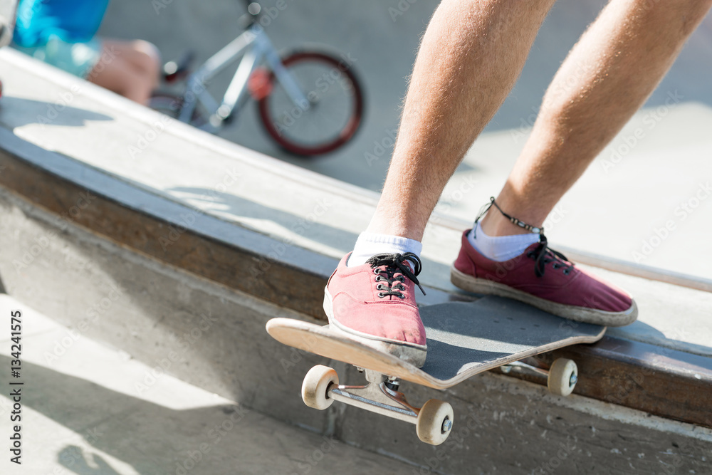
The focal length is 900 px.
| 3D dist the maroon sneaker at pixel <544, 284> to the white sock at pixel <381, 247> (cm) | 32.6 |
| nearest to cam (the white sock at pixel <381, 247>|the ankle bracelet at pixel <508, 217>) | white sock |
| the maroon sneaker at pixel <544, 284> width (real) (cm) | 9.5 |
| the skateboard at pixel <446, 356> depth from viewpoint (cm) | 123.2 |
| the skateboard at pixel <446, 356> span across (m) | 0.191 |
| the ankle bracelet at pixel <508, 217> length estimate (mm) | 110 |
